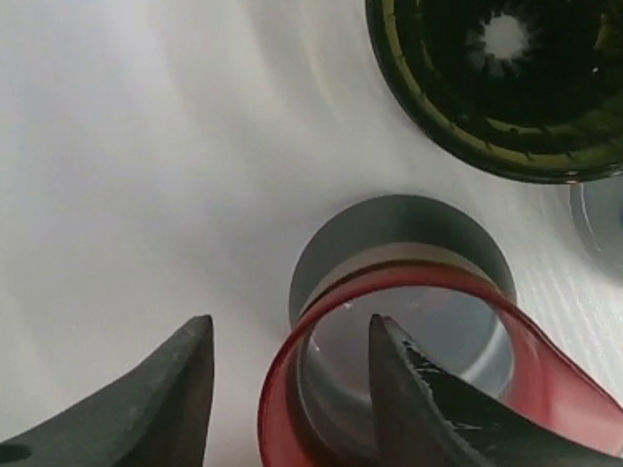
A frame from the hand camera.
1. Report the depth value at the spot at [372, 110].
26.3cm
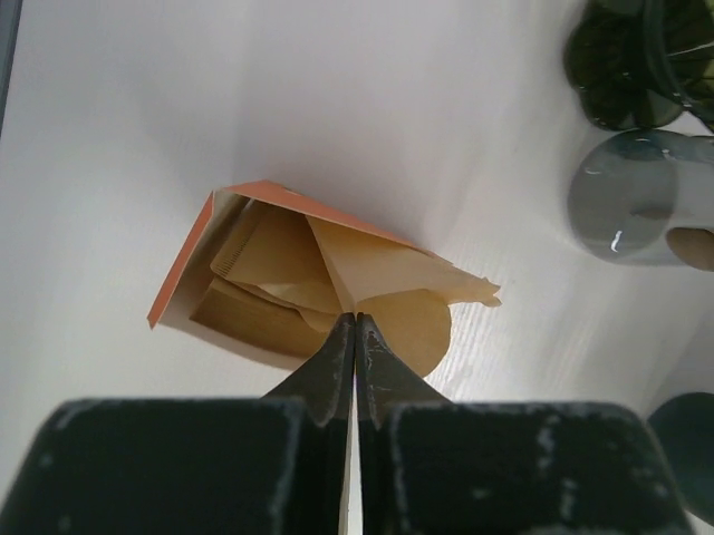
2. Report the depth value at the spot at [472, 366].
31.0cm
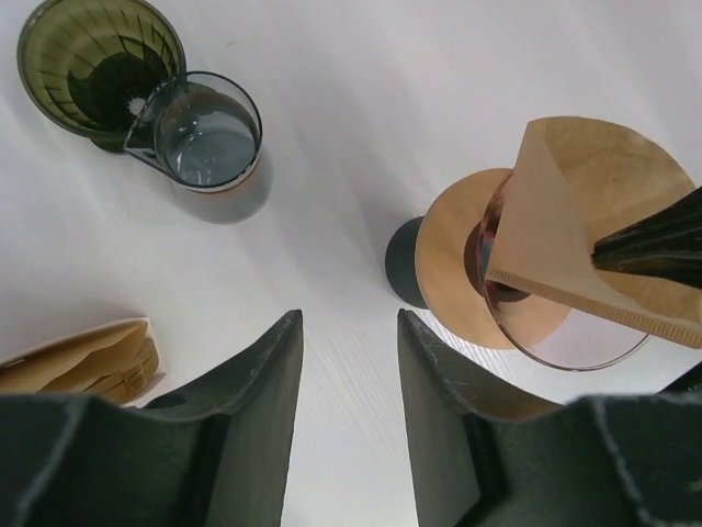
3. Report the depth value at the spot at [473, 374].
8.9cm
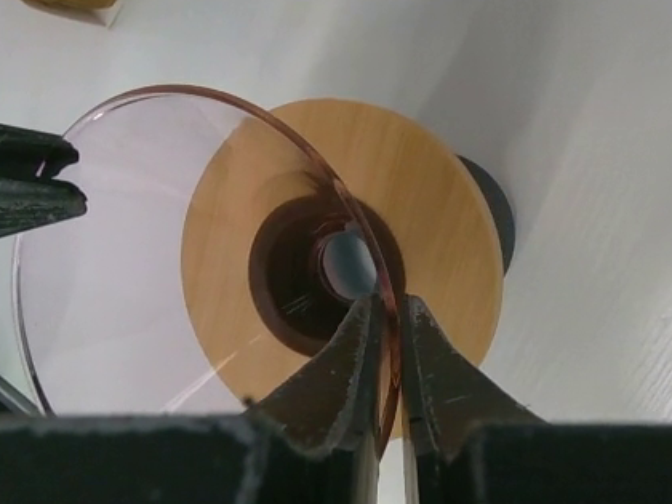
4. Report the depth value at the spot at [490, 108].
31.9cm
